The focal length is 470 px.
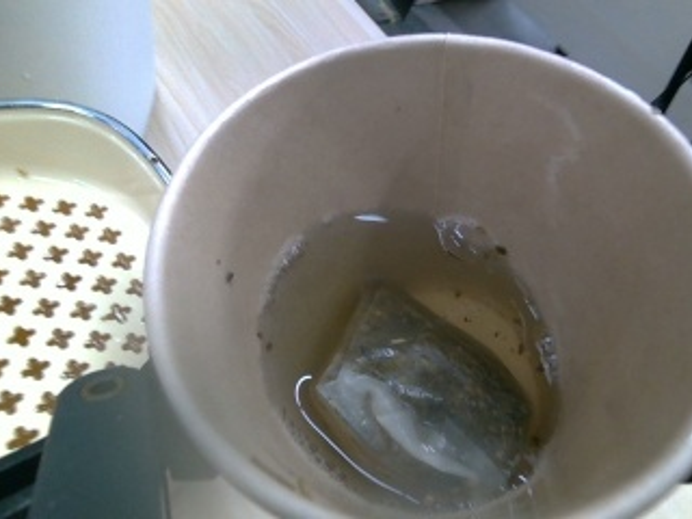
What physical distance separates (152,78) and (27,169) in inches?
7.68

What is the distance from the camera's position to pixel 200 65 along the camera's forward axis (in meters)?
0.39

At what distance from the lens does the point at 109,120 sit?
17.7 cm

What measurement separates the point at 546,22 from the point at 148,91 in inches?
59.35

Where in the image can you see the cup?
[608,217]

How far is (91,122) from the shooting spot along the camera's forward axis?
0.18 metres

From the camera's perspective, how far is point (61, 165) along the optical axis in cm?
18.5

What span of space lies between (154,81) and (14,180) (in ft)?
0.67

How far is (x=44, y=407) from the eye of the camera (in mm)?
147

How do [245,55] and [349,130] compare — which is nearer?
[349,130]

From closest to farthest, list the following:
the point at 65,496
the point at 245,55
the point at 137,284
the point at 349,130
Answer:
1. the point at 65,496
2. the point at 349,130
3. the point at 137,284
4. the point at 245,55

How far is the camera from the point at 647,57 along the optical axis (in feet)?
4.10

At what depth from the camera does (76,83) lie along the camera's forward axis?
24.2 centimetres

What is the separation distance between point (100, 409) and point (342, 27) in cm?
47.7

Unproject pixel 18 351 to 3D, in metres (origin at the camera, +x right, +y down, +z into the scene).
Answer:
(-0.103, 0.029, 0.154)

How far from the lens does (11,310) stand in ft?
0.52

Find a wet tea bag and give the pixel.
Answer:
(416, 394)

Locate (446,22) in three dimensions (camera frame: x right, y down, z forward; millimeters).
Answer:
(393, -923, 1803)

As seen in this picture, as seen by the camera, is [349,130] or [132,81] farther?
[132,81]
